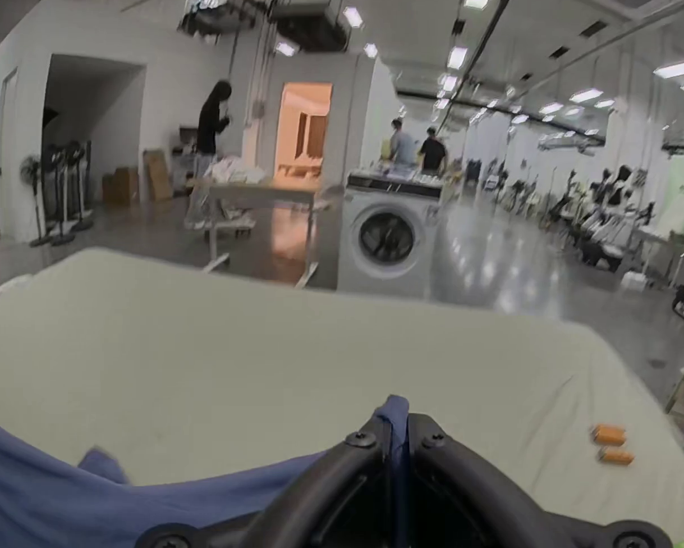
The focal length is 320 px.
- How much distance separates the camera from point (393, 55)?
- The camera is 7.3 m from point (393, 55).
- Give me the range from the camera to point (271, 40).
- Estimated at 5.8 m.
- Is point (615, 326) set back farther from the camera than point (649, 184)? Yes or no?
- No
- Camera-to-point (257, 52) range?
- 5.6 m from the camera.
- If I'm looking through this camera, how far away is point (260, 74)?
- Somewhere near 6.0 m.
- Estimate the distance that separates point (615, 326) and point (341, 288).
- Roughly 2.3 m.
